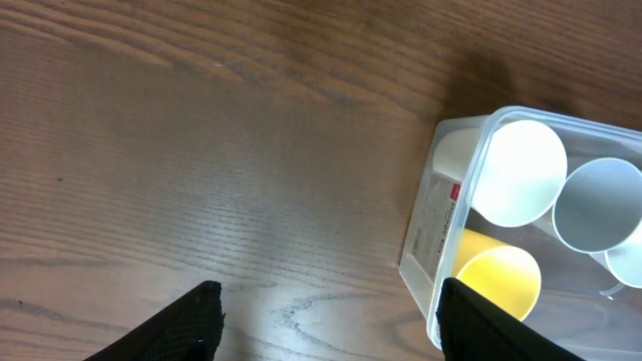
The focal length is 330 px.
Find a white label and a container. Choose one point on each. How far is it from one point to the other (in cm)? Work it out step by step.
White label: pixel (442, 195), depth: about 25.7 cm
Container: pixel (585, 316), depth: about 38.2 cm
Difference across the image: about 26.3 cm
Depth difference = 38.2 - 25.7 = 12.5 cm
Total distance = sqrt(difference across the image^2 + depth difference^2) = sqrt(26.3^2 + 12.5^2) = 29.1 cm
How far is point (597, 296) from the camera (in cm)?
37.8
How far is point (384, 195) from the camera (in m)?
0.32
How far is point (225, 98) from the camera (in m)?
0.28
